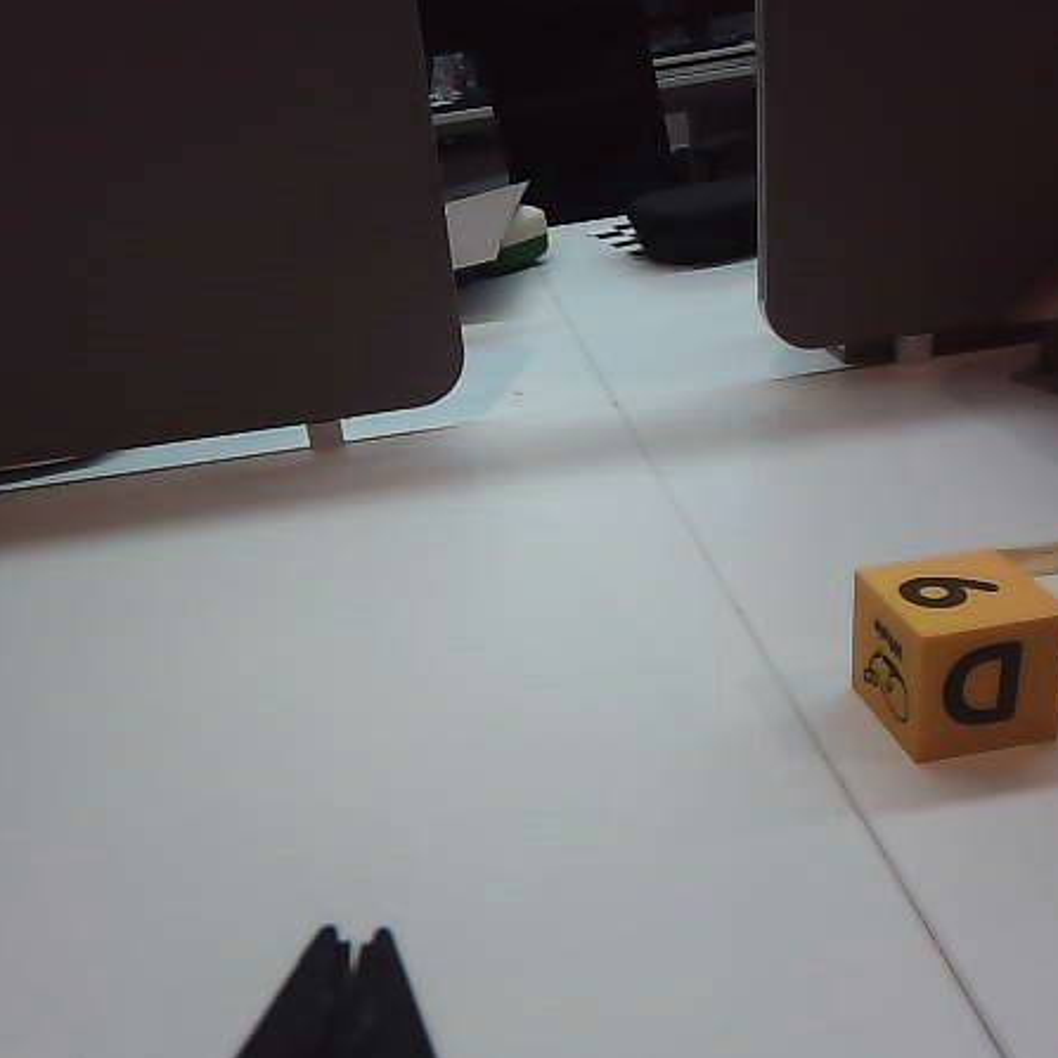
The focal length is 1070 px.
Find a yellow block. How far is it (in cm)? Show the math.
Location: (964, 654)
Edge pixels: (949, 555), (980, 754)
Size in pixels = sqrt((980 - 949)**2 + (754 - 555)**2) = 201 px
Physical size ~ 7.1 cm
Depth = focal length * physical size / size in pixels = 1070 * 7.1 / 201 = 37.8 cm
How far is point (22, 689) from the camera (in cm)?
49.6
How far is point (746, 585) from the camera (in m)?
0.496
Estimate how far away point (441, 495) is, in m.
0.642
